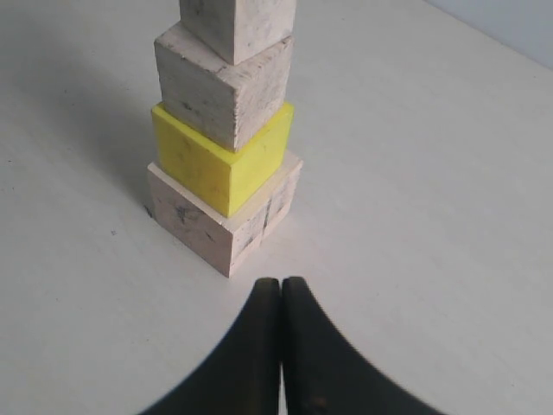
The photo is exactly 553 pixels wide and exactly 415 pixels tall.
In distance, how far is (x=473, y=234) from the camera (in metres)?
0.39

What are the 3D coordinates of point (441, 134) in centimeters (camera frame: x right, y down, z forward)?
(17.7, -5.9, 45.8)

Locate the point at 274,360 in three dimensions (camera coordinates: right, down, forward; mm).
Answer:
(0, 34, 85)

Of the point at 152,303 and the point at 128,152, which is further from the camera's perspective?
the point at 128,152

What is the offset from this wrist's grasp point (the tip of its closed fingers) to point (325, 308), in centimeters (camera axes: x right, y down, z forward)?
(3.8, 5.9, 21.4)

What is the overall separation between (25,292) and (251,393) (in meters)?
0.31

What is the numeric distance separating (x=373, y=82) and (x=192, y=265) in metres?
0.30

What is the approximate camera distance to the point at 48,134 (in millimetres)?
394

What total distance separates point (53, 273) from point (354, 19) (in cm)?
45.7

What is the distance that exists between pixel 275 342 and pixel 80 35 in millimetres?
485

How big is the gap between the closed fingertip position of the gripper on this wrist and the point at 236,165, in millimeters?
126

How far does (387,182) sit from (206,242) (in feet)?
0.63

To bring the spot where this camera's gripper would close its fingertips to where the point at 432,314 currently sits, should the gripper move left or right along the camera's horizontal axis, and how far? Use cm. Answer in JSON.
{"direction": "right", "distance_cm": 12.4}

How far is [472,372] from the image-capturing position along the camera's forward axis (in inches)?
12.61

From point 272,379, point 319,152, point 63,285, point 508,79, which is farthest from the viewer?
point 508,79

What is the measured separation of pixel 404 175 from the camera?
41.9 cm

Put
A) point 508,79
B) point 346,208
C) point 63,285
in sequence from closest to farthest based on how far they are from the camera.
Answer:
point 63,285 → point 346,208 → point 508,79

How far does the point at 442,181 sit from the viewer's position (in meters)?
0.42

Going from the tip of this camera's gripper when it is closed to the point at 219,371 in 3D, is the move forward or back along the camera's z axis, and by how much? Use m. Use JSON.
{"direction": "back", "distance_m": 0.047}

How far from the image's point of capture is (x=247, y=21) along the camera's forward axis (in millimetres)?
184

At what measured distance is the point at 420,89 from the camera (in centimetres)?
49.5

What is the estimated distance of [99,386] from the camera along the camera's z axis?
0.29 meters

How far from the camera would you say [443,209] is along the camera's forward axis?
402mm

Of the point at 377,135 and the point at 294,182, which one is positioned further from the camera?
the point at 377,135

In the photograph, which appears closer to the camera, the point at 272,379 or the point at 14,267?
the point at 272,379

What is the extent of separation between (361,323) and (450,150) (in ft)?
0.71

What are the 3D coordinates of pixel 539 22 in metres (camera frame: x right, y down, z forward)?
(0.322, -0.203, 0.523)
